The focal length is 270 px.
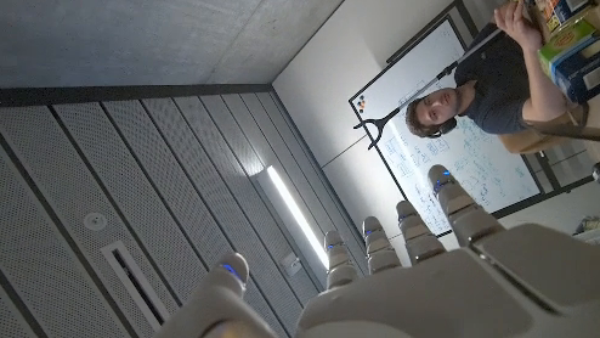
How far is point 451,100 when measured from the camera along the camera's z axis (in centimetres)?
101.5

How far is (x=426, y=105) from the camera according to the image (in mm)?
1062

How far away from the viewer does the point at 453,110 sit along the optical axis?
102.2 centimetres

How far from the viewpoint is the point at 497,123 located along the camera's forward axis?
35.68 inches

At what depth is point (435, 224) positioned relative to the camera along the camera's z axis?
5.402 ft
